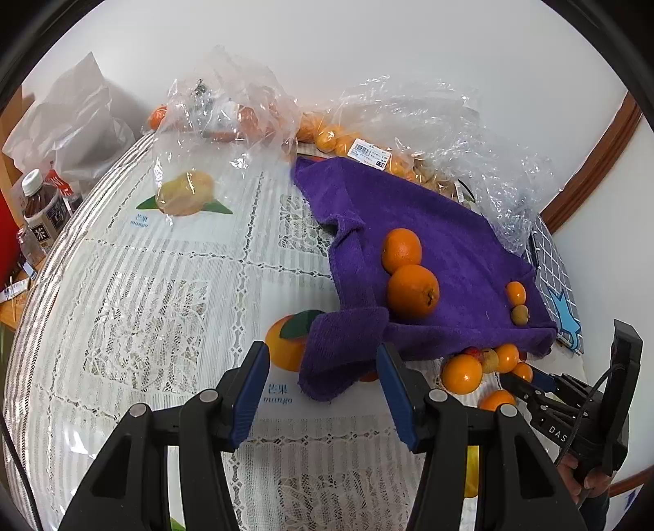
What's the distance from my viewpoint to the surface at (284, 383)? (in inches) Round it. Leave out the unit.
5
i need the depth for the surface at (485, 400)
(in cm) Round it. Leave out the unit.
17
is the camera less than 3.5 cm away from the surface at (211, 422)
No
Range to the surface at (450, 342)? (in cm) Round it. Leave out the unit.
17
